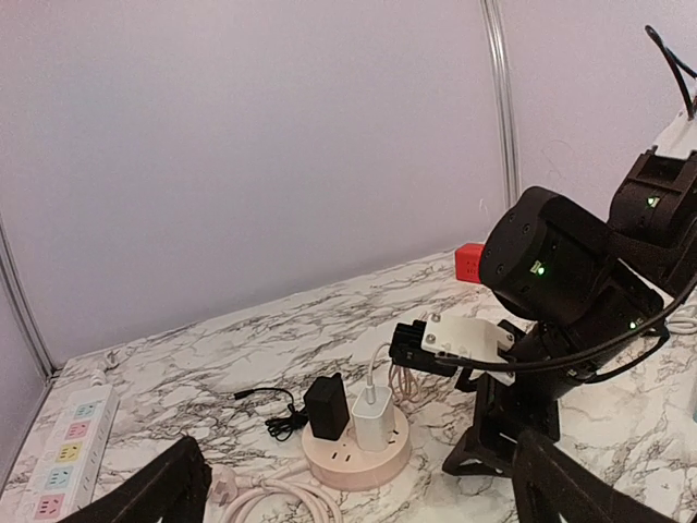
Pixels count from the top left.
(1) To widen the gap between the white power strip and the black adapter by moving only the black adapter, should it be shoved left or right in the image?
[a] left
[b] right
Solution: b
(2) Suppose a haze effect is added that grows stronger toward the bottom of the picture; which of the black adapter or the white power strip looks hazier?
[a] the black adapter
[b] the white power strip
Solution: b
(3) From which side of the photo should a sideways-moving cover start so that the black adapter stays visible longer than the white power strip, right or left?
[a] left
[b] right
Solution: a
